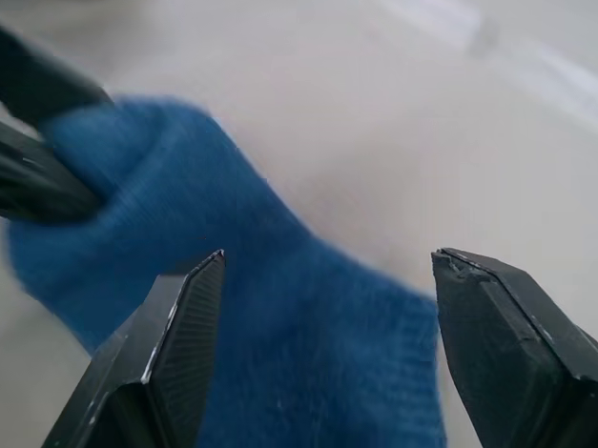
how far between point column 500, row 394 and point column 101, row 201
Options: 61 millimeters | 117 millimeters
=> 117 millimeters
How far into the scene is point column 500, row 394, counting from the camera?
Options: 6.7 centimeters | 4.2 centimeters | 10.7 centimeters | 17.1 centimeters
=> 6.7 centimeters
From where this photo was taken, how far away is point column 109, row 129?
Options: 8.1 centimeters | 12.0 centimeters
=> 12.0 centimeters
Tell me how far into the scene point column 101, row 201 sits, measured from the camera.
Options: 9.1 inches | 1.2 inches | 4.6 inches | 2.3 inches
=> 4.6 inches
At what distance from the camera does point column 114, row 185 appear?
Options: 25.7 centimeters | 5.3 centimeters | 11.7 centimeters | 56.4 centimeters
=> 11.7 centimeters
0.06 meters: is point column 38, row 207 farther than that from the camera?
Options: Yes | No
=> Yes
